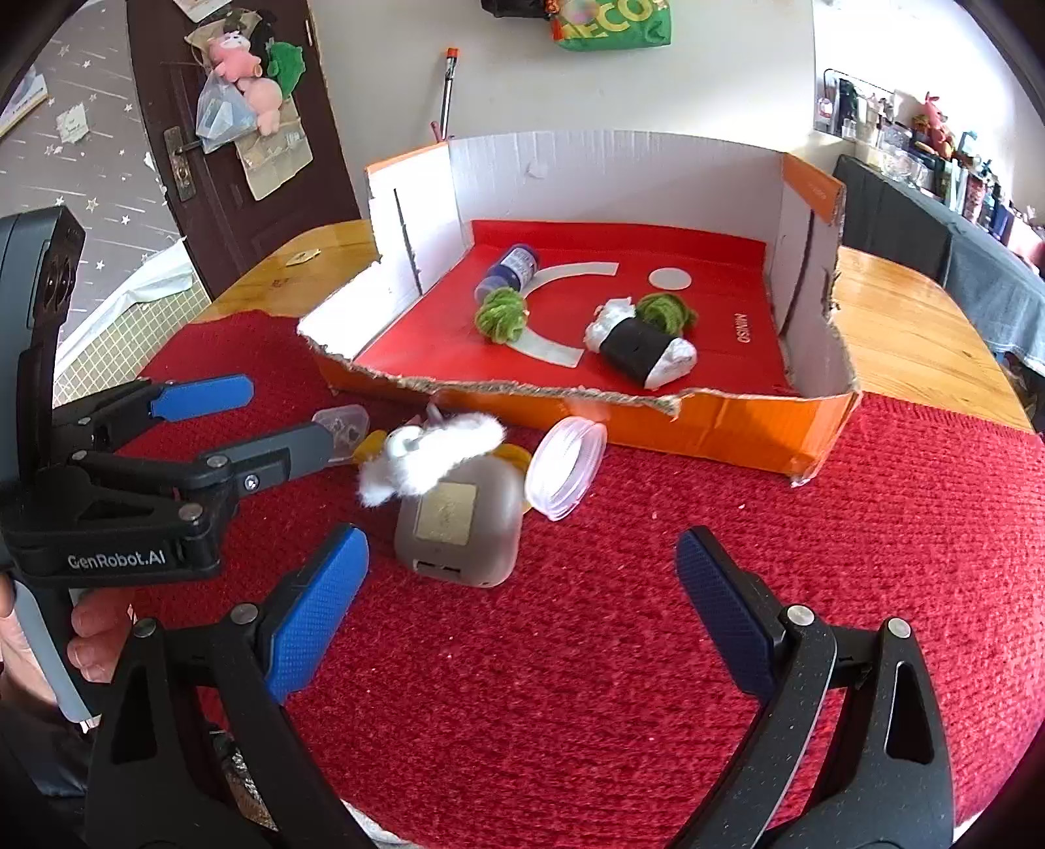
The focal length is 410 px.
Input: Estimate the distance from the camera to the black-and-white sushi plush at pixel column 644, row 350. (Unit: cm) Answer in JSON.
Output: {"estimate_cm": 19.4}
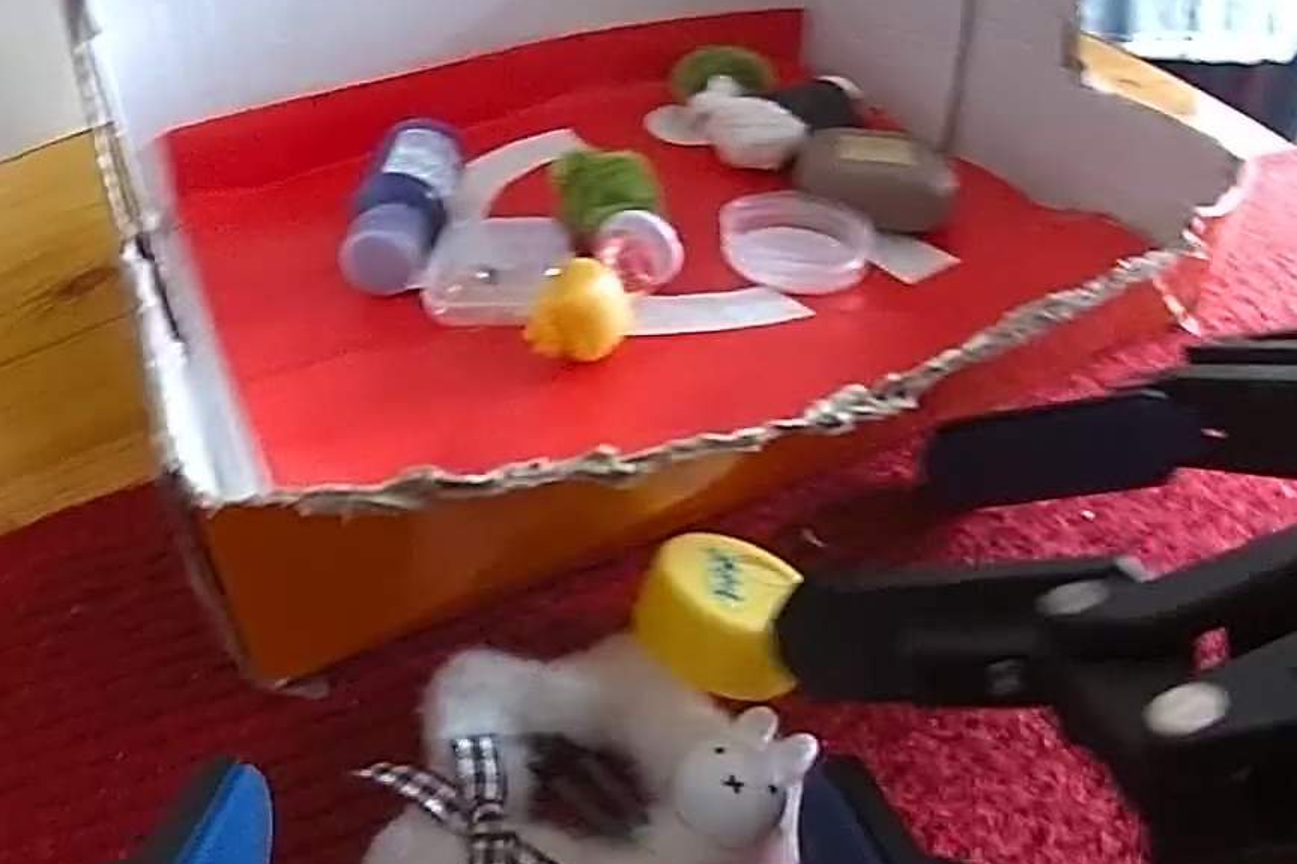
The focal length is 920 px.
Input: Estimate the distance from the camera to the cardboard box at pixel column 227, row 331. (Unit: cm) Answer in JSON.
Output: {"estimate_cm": 22.8}
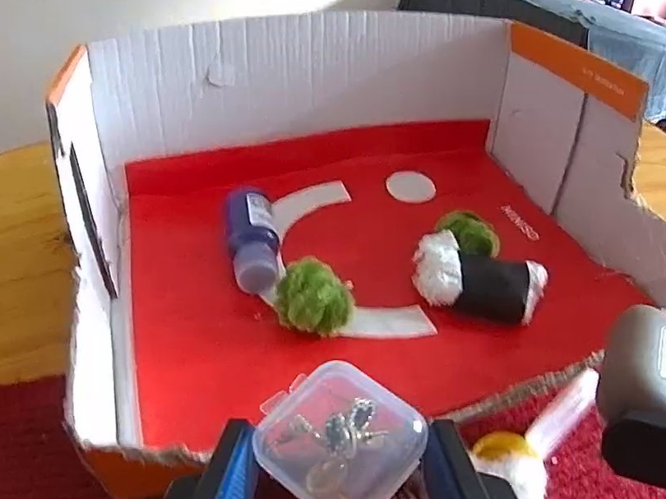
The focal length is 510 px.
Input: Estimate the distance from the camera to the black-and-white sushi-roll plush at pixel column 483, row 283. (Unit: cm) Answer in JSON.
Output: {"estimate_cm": 23.0}
